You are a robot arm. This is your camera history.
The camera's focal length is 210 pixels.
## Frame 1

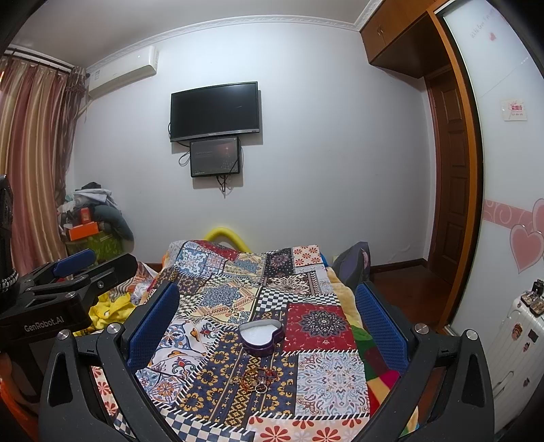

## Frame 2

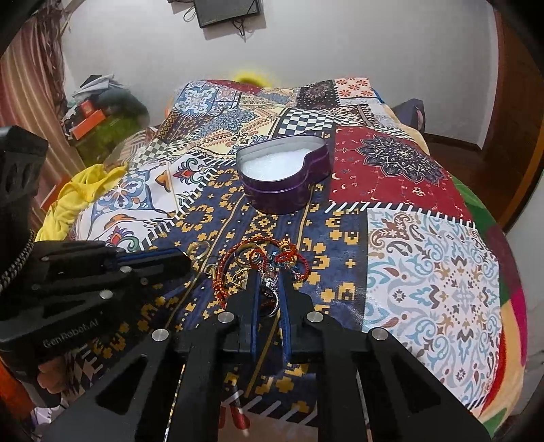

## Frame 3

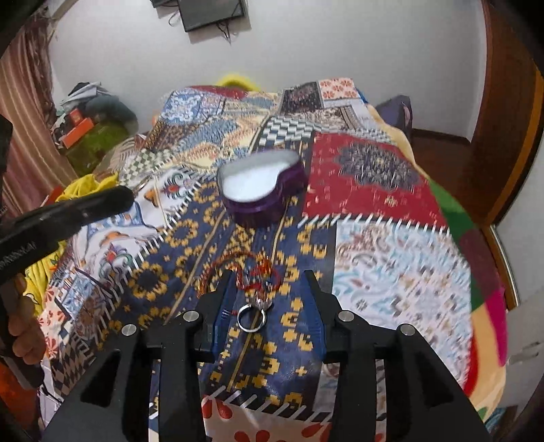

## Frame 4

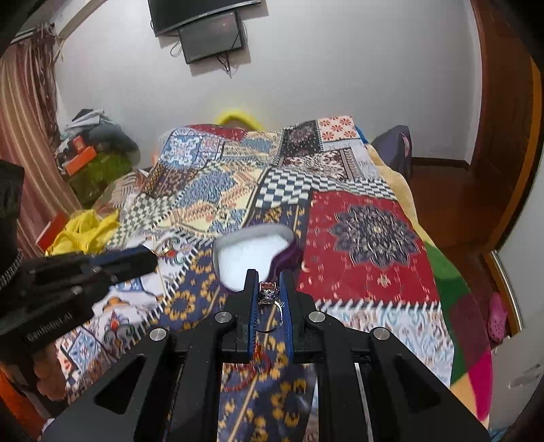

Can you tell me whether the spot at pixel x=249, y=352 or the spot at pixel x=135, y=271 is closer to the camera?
spot at pixel x=249, y=352
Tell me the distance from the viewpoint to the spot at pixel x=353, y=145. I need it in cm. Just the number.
56
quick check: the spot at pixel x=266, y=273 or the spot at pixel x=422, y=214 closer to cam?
spot at pixel x=266, y=273
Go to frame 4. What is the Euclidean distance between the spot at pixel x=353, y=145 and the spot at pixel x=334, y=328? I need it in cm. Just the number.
62
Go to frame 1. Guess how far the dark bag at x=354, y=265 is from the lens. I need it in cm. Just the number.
148
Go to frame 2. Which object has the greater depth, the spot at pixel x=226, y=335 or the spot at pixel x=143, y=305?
spot at pixel x=143, y=305
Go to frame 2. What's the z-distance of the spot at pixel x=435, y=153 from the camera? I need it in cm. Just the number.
113
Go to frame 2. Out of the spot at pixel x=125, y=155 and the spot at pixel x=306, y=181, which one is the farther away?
spot at pixel x=125, y=155
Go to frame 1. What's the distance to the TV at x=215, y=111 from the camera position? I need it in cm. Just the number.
141
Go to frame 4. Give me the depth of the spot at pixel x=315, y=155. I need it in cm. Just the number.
59
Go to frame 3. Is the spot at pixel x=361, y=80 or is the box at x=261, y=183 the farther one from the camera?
spot at pixel x=361, y=80
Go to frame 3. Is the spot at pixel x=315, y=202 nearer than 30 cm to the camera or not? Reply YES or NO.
YES
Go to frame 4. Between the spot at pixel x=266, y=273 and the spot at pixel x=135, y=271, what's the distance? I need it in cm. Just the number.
13
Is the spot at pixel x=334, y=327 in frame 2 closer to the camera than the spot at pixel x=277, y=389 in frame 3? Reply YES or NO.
YES
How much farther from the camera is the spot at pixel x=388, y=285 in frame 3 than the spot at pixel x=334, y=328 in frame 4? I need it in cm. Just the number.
6
